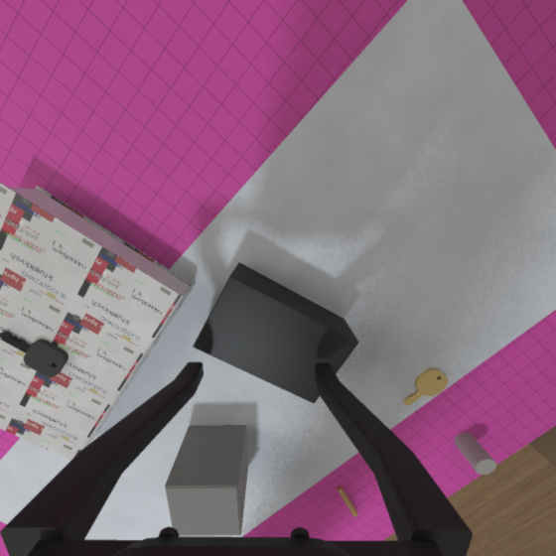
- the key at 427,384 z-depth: 21.3 cm
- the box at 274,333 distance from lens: 15.9 cm
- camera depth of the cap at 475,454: 21.6 cm
